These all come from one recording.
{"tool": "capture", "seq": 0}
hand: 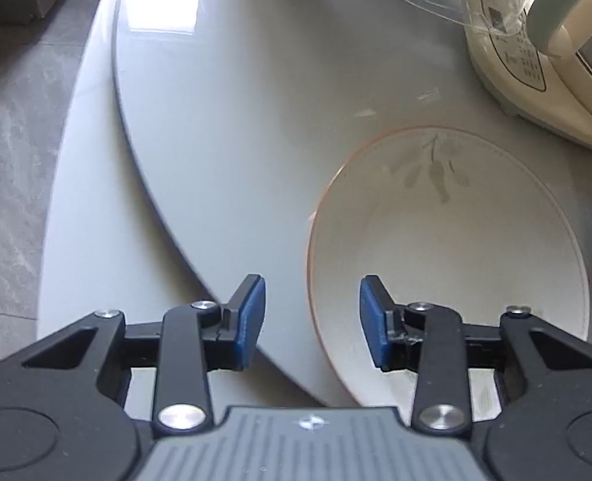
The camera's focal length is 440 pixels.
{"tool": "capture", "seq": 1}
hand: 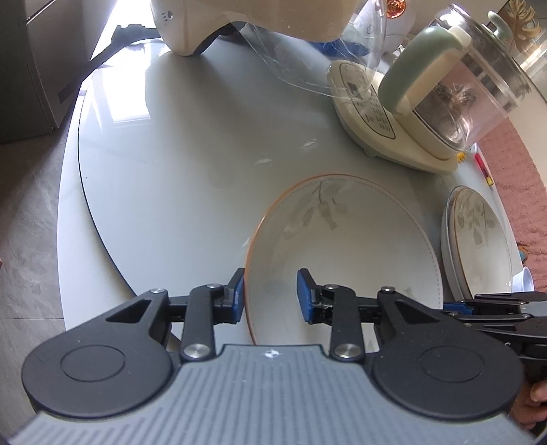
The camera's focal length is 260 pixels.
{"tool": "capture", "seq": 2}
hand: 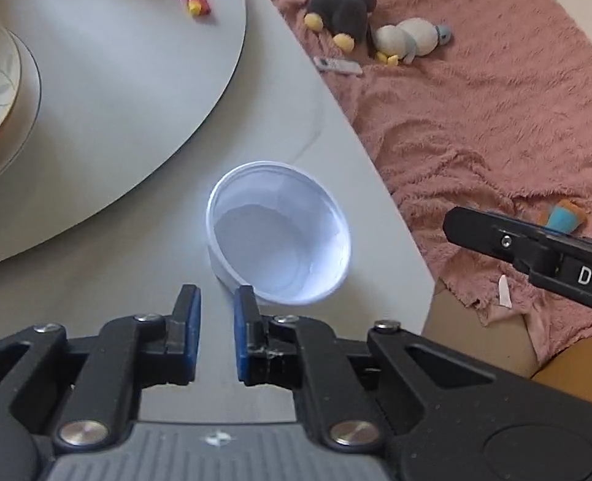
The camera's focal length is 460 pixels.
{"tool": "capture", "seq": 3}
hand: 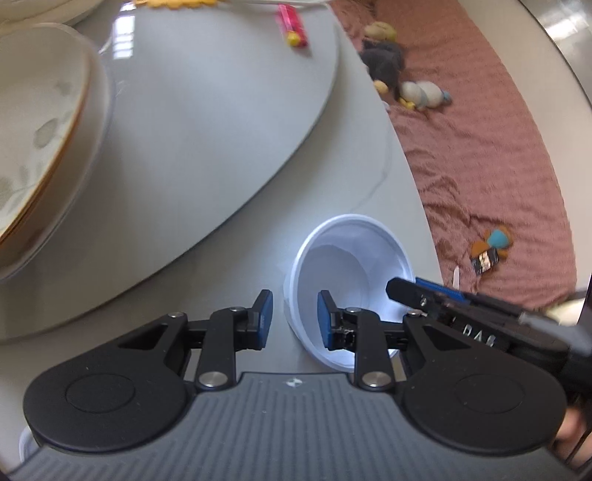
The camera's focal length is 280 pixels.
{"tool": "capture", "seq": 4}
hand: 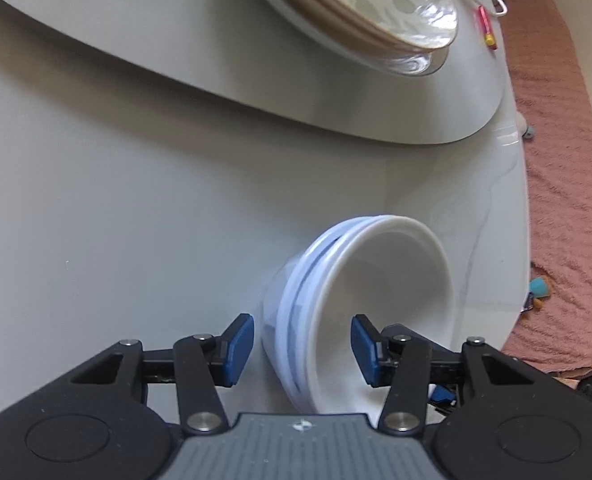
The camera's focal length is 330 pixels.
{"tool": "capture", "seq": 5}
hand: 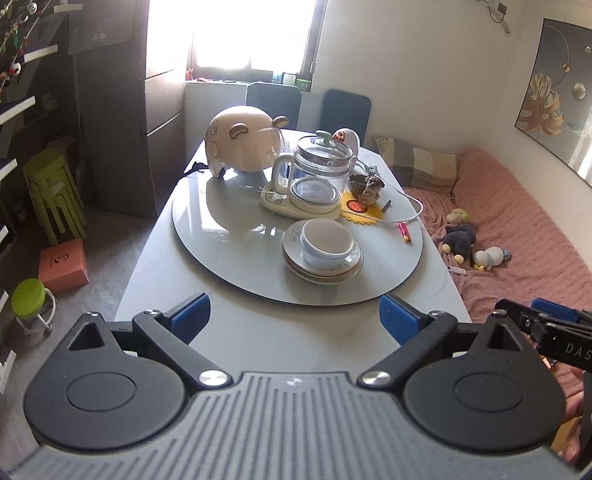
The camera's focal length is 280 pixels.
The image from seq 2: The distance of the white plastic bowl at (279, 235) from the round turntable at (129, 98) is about 18 centimeters.
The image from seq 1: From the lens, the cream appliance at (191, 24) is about 21 centimeters away.
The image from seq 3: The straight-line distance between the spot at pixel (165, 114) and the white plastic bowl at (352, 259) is 18 centimeters.
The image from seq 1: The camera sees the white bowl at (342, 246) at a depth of 21 centimeters.
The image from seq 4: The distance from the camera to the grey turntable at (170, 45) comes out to 15 centimeters.
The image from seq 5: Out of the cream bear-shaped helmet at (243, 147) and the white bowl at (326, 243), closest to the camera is the white bowl.
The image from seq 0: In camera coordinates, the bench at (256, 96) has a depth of 28 centimeters.
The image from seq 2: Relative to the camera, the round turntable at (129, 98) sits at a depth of 37 centimeters.
